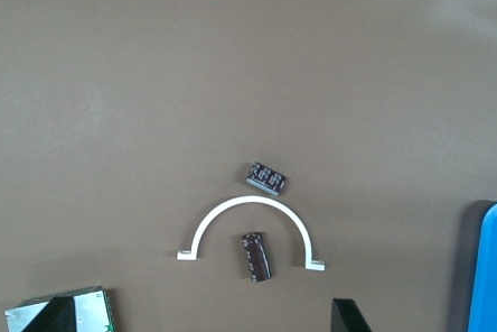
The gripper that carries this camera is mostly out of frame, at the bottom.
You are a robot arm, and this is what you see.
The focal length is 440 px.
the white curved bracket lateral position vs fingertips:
5.3 centimetres left
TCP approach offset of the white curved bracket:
40.6 centimetres
